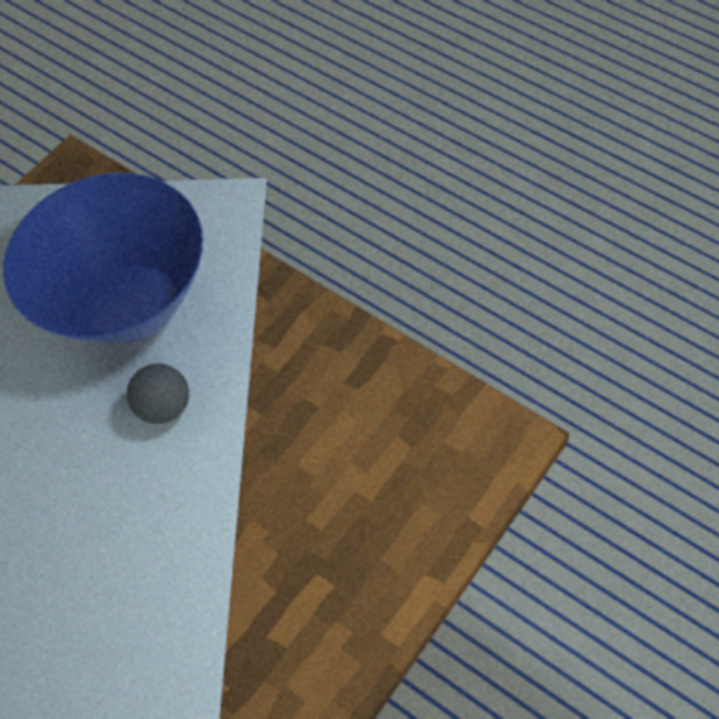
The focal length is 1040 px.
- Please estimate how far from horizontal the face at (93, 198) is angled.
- Approx. 65 deg.
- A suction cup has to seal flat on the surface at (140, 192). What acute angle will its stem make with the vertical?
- Approx. 65 deg.
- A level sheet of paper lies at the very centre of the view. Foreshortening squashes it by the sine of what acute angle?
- Approx. 60 deg.
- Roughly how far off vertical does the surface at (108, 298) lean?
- Approx. 90 deg.
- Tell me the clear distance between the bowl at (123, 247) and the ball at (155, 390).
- Approx. 0.029 m.
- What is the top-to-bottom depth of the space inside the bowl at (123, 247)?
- Approx. 0.090 m.
